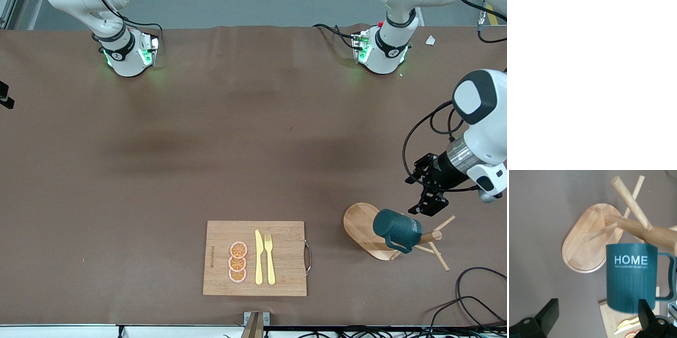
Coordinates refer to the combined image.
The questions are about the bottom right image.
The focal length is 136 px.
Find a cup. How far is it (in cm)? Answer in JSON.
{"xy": [632, 282], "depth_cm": 18.2}
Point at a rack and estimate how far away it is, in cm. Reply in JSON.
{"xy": [585, 247], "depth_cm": 39.9}
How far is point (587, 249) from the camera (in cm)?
40.4
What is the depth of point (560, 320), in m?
0.474
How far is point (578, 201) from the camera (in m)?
0.358
